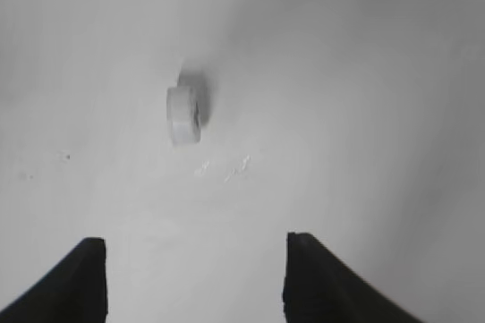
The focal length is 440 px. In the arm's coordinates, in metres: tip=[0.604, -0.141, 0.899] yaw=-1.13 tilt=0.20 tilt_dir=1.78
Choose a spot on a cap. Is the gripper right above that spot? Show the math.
Cap: at (183, 116)
Where the gripper would land: (236, 138)
Gap right in the image ≈ -0.023 m
Gap up in the image ≈ 0.017 m
Image right, in the arm's axes = (cos(yaw), sin(yaw)) = (cos(-1.13), sin(-1.13)) = (0.427, -0.904)
Image up, in the arm's axes = (-sin(yaw), cos(yaw)) = (0.904, 0.427)
Move = gap right · image right + gap up · image up = -0.023 · (0.427, -0.904) + 0.017 · (0.904, 0.427) = (0.006, 0.028) m
New position = tip + move = (0.604, -0.141) + (0.006, 0.028) = (0.610, -0.113) m
Distance to move = √(0.006² + 0.028²) = 0.029 m
Lined up (within 0.02 m)? 0.029 ≥ 0.02, so no
